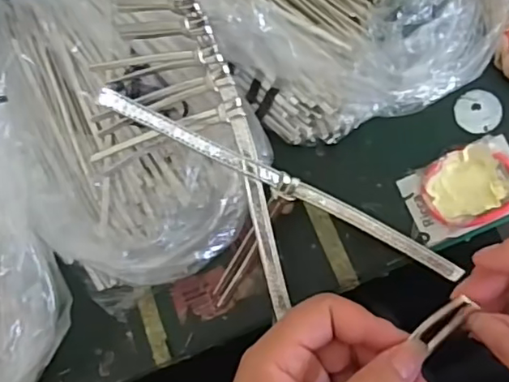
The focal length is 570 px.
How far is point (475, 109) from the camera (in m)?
0.313
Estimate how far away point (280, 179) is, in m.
0.282
